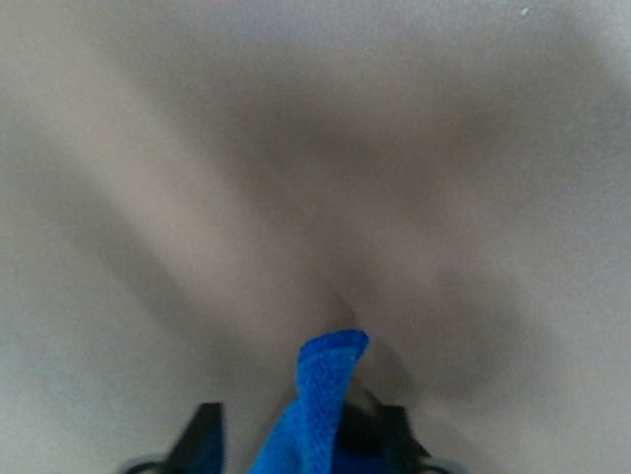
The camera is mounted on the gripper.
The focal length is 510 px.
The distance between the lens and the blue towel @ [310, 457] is 135mm.
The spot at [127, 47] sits 151mm from the camera.
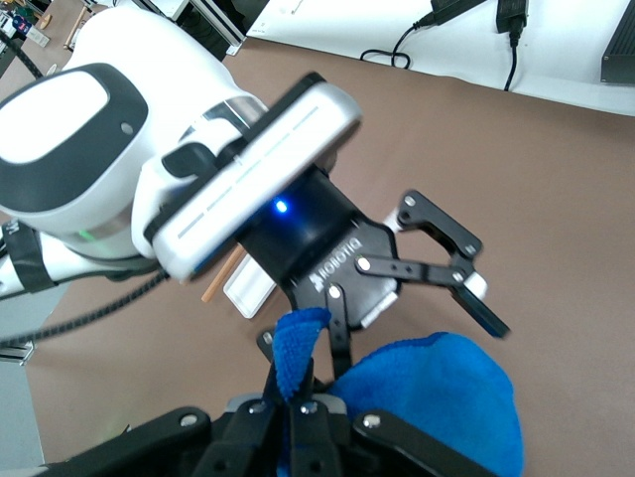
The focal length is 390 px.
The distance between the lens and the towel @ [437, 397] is 194mm.
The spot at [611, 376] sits 423mm from the camera.
